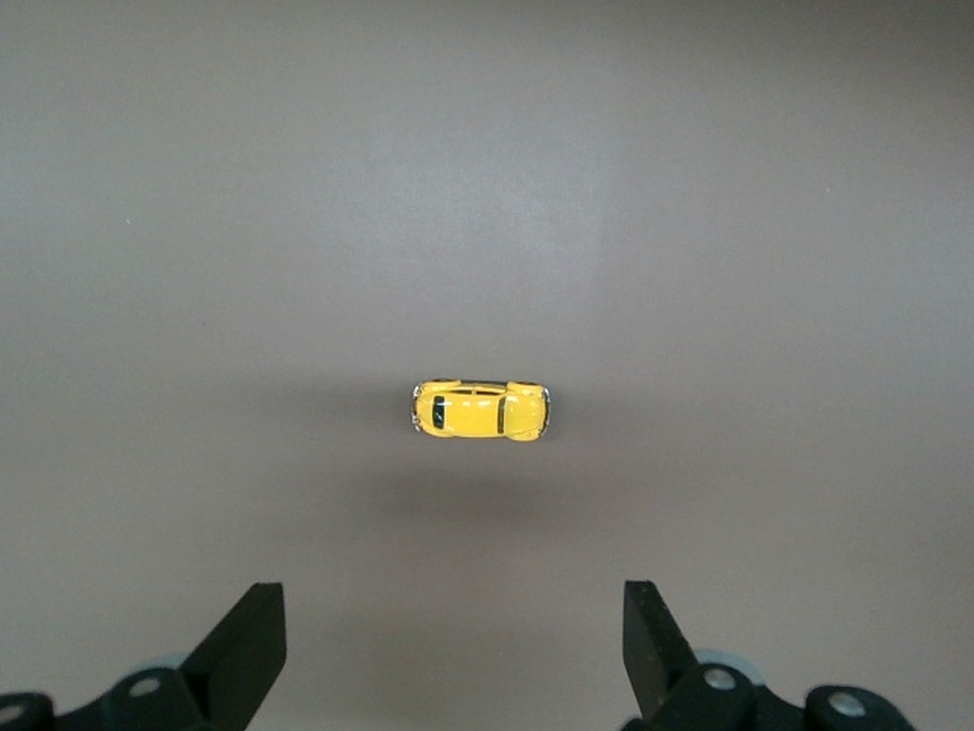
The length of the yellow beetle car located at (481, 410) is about 0.105 m.
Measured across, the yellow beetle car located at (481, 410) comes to 0.043 m.
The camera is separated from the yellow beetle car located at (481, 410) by 0.443 m.
